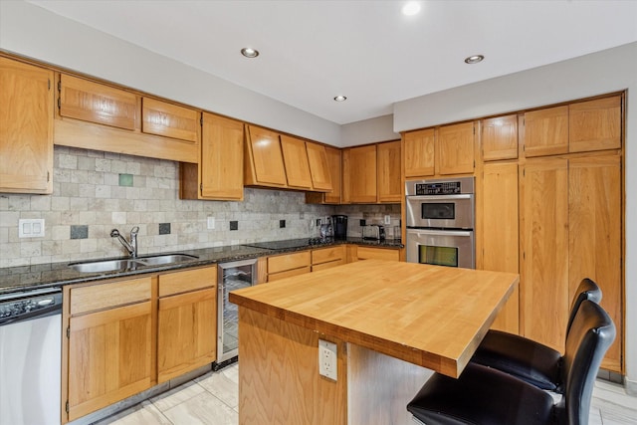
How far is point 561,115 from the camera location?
265cm

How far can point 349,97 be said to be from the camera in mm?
3402

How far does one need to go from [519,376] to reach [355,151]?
3438 mm

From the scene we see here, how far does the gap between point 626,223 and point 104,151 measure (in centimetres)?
416

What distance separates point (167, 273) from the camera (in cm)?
221

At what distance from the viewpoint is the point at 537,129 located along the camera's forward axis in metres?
2.77

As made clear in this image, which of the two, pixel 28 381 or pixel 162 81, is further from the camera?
pixel 162 81

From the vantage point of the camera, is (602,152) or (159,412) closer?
(159,412)

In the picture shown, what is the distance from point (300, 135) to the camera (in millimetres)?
3801

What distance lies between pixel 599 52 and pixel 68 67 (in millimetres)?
3965

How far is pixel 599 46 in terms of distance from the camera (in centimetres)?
237

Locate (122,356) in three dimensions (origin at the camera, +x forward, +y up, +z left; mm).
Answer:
(1984, -953, 1292)

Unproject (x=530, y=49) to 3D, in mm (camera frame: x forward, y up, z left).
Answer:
(2408, 1308, -1703)

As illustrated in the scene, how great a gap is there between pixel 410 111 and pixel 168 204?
278cm

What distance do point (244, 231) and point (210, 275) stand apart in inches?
43.0

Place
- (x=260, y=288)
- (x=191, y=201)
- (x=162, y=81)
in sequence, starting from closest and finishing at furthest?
(x=260, y=288)
(x=162, y=81)
(x=191, y=201)

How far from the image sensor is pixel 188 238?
2988 mm

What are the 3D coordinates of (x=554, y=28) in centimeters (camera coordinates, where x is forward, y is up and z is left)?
(212, 130, -167)

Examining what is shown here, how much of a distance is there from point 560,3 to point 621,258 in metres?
1.97

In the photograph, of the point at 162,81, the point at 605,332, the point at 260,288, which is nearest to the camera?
the point at 605,332

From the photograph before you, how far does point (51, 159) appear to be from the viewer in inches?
77.5

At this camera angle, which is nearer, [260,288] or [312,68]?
[260,288]

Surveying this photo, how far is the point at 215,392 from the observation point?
228cm
